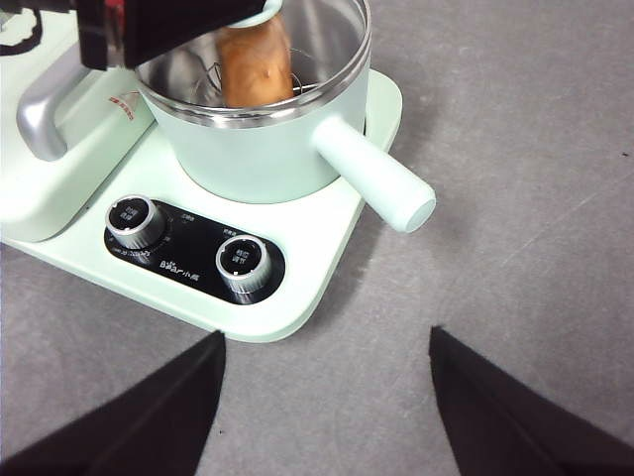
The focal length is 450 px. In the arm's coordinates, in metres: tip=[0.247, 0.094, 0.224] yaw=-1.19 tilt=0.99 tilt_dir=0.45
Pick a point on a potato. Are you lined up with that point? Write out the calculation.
Potato: pixel (255, 61)
Where the gripper would land if lowered straight down: (356, 465)
Error right in the picture ≈ -0.050 m
Error up in the picture ≈ 0.204 m
Picture right, in the arm's axes = (cos(yaw), sin(yaw)) = (cos(-1.19), sin(-1.19)) = (0.372, -0.928)
Picture up, in the arm's axes = (-sin(yaw), cos(yaw)) = (0.928, 0.372)
Move = error right × picture right + error up × picture up = -0.050 × (0.372, -0.928) + 0.204 × (0.928, 0.372) = (0.171, 0.122) m
Goal = tip + move = (0.247, 0.094) + (0.171, 0.122) = (0.418, 0.216) m
Distance to move = √(0.171² + 0.122²) = 0.210 m
Lined up (within 0.02 m)? 0.210 ≥ 0.02, so no
